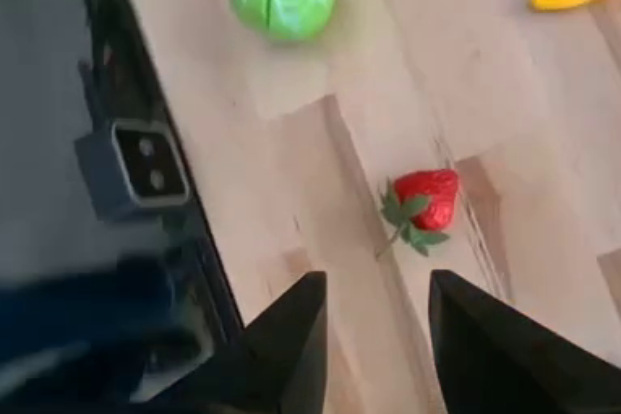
how far sideways is the red strawberry at pixel 422,202 from the tool tip
(Unit: inches) No need to be exact.
right: 1
Going 3 inches along the direction the fingers point: short of the red strawberry at pixel 422,202 still? Reply YES or NO.
YES
